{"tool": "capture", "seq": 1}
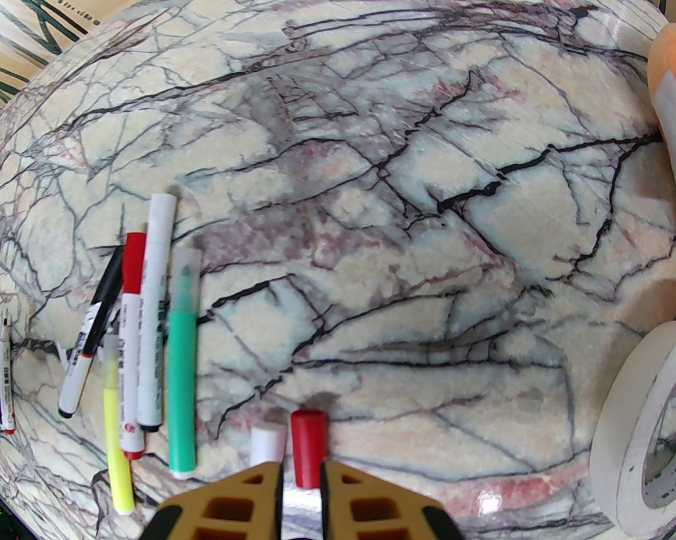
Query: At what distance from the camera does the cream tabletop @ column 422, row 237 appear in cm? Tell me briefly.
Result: 16.0 cm or so.
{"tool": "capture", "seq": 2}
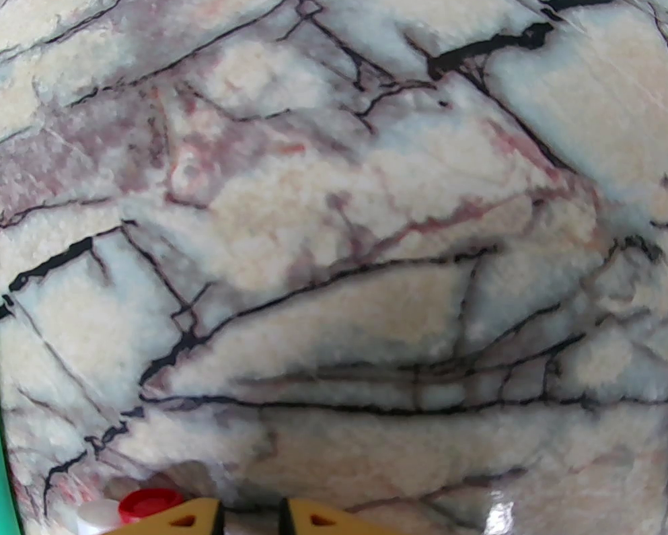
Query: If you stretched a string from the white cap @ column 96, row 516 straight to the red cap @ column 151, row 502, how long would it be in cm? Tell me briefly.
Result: Around 1.8 cm, point to point.
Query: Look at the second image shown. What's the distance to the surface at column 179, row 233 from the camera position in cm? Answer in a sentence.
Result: The camera is 9.9 cm from the surface at column 179, row 233.
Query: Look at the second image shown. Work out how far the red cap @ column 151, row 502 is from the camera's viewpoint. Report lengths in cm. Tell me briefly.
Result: Roughly 9.1 cm from the viewpoint.
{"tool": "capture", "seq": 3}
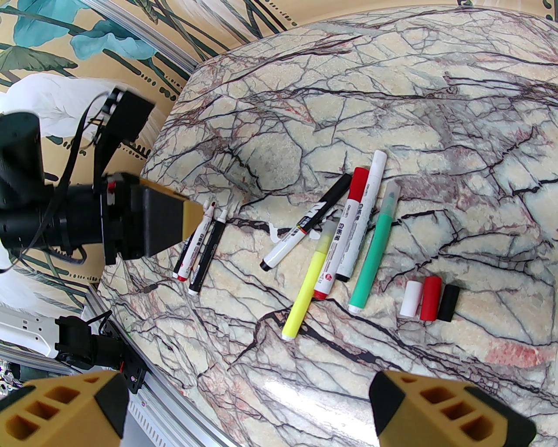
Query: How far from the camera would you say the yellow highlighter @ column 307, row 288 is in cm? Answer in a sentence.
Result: It's 29.1 cm away.
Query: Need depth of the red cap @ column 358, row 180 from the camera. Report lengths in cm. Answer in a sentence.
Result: I'd say 29.1 cm.
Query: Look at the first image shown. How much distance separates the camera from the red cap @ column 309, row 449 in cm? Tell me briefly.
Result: 14.7 cm, roughly.
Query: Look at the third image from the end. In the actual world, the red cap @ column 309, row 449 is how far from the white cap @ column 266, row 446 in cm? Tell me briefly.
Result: 2.1 cm or so.
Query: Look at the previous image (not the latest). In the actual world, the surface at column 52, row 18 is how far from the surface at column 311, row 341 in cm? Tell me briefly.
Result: Around 12.8 cm.
